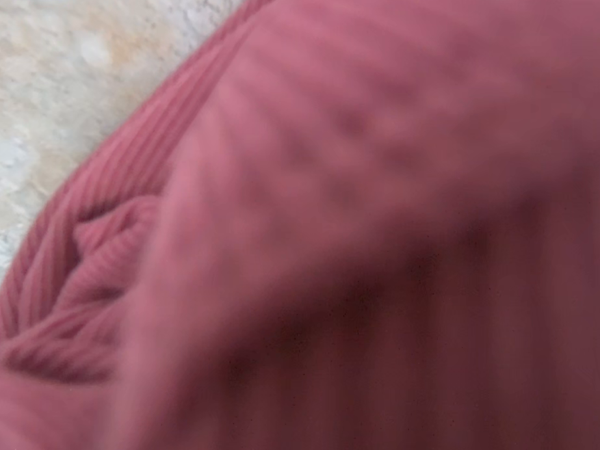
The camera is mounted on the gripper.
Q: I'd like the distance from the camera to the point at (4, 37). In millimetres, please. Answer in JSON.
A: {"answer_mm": 76}
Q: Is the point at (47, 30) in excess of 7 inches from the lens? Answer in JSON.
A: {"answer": false}
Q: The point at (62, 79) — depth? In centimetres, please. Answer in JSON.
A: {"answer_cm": 7.9}
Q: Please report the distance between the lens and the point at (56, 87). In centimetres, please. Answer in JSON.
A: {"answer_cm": 8.0}
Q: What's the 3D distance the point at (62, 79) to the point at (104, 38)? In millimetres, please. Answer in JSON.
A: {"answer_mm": 11}
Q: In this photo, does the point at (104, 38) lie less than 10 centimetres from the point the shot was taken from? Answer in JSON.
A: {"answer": true}
